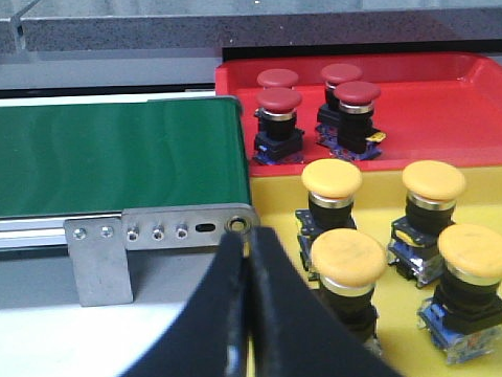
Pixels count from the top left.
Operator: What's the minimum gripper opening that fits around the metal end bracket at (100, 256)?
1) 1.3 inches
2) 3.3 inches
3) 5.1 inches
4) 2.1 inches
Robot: 1
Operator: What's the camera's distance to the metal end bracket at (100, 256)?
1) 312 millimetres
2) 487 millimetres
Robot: 1
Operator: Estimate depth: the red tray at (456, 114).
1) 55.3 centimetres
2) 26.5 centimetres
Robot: 1
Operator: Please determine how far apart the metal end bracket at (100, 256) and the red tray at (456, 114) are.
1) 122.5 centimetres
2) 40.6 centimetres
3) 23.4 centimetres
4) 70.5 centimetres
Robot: 2
